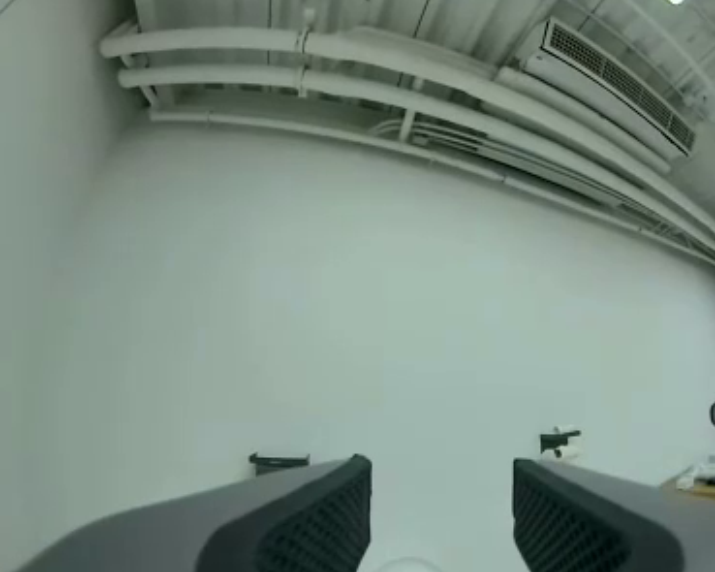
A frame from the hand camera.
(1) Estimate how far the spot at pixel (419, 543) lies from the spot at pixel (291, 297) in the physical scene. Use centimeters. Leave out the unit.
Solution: 102.4
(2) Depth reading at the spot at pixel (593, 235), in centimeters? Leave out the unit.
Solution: 156.7
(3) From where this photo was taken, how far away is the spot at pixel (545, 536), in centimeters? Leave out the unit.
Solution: 5.2
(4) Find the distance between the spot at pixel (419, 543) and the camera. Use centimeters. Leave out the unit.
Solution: 78.3
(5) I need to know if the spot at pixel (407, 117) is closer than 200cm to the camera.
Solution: yes
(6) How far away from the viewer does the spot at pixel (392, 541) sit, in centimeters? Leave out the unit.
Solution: 78.6
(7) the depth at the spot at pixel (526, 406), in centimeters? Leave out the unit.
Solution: 103.5
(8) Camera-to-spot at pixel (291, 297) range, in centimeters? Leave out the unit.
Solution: 113.7
